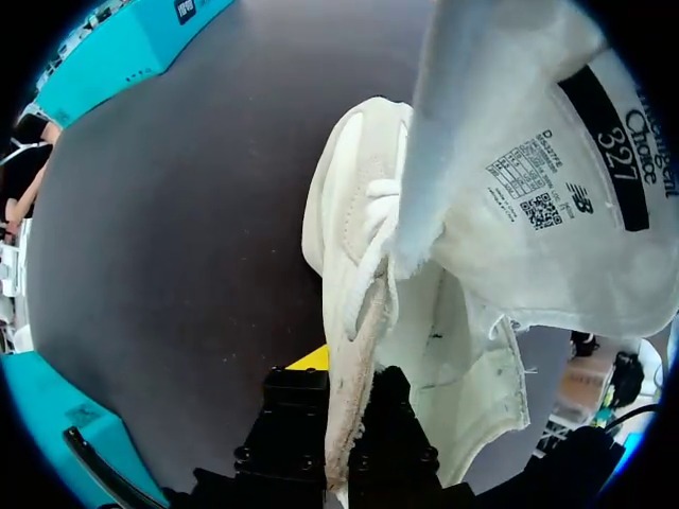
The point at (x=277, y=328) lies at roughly 144 mm from the camera.
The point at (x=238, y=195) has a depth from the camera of 148 mm.
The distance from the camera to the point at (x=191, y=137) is 145 mm.
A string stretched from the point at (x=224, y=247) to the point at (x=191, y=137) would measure 111 mm.
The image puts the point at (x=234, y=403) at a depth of 131 mm.
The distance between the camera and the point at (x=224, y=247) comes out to 143 mm.
